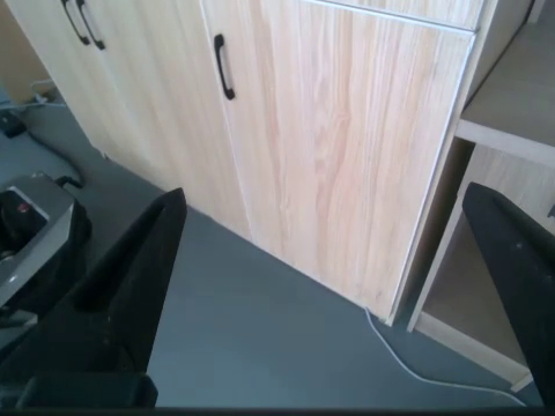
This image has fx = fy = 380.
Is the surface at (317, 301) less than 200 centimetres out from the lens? yes
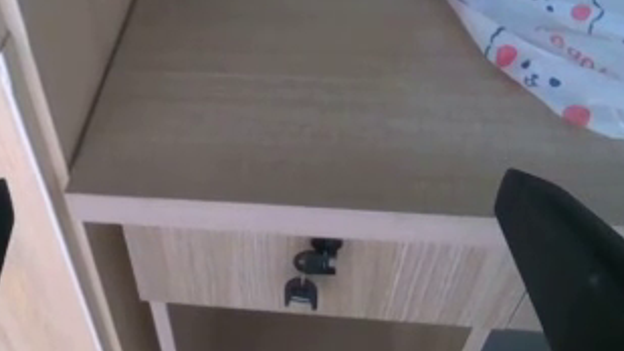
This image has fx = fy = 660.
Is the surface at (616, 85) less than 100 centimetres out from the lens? yes
